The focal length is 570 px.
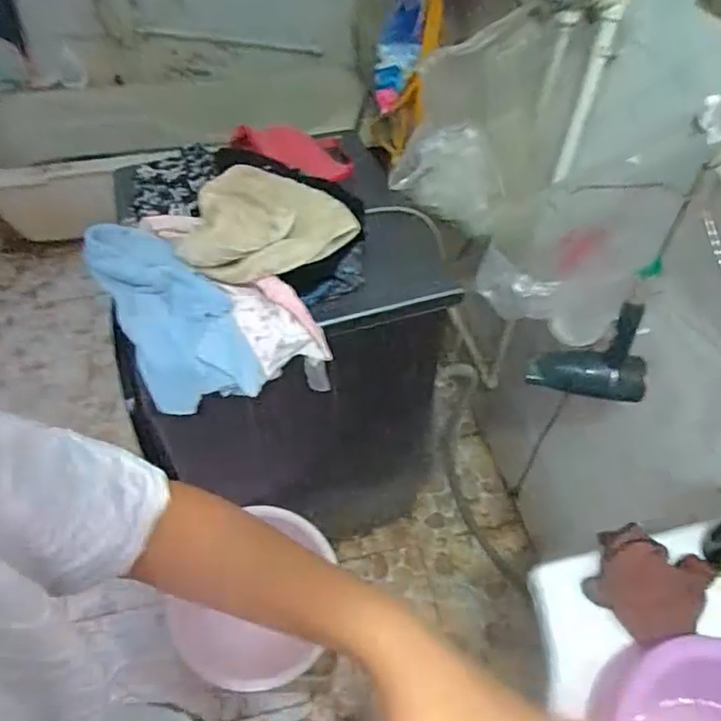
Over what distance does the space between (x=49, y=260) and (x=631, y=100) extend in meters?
2.003

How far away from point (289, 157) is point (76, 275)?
1.376 meters

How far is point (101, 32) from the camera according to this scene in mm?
2262

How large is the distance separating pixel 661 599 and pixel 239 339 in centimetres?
67.3

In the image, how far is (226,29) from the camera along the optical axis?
2.346 metres

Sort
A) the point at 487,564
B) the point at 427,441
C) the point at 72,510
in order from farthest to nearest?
the point at 427,441 → the point at 487,564 → the point at 72,510

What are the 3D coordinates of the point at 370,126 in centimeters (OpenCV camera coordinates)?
(2.9, -69.6, 169.7)

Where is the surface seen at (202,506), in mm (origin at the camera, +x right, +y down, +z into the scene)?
(-107, 98, 386)

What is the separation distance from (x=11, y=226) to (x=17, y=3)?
2.956 feet

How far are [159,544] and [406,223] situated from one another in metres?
0.918

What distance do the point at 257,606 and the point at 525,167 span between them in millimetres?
1022

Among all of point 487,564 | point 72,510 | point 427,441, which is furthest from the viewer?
point 427,441

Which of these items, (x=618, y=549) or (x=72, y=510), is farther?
(x=618, y=549)

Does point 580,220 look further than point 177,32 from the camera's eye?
No

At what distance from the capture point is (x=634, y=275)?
2.522 feet

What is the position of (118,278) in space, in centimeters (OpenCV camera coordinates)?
(-39.5, -13.4, 93.3)

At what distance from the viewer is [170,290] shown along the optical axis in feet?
2.943

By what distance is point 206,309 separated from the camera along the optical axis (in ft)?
2.895

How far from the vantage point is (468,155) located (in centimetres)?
114.4

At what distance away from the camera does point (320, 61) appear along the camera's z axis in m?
2.408

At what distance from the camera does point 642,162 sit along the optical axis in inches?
28.59

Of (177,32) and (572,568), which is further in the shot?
(177,32)

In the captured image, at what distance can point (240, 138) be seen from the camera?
1.192 metres
